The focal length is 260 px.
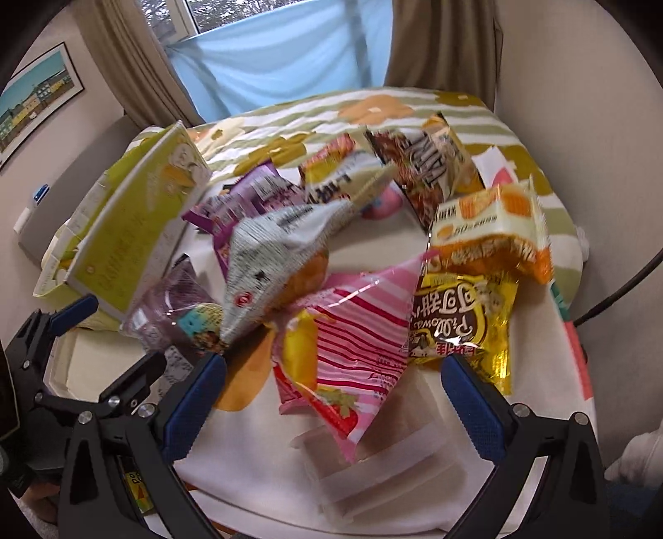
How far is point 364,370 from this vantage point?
0.113 meters

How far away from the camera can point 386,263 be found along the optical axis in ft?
0.726

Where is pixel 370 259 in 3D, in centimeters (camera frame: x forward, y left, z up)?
(22.7, -3.5, 2.1)

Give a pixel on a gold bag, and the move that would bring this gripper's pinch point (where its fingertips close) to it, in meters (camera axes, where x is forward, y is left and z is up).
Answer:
(460, 319), offset (0.009, -0.077, 0.014)

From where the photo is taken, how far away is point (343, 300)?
12.1cm

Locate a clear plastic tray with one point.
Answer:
[385, 460]

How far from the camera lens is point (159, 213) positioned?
26.1cm

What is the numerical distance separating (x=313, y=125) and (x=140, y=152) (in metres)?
0.651

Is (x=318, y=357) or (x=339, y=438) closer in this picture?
(x=339, y=438)

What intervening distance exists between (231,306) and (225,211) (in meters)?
0.120

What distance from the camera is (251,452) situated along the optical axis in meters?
0.156

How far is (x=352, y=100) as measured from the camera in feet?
2.742

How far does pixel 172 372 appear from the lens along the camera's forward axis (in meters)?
0.156

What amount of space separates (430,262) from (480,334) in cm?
7.0

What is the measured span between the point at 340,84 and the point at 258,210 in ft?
4.446

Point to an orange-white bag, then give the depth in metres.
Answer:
(489,232), 0.140 metres

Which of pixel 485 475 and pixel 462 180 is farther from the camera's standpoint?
pixel 462 180

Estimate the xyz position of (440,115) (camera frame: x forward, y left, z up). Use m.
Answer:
(0.235, -0.129, 0.200)

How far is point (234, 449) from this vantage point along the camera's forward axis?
15.9cm

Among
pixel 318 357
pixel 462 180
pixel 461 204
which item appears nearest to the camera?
pixel 318 357

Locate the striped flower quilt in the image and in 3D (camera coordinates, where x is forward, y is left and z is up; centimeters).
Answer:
(373,108), at (78.1, -15.7, 65.6)

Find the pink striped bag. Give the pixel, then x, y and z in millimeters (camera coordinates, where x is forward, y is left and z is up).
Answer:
(352, 353), at (116, -10, -33)
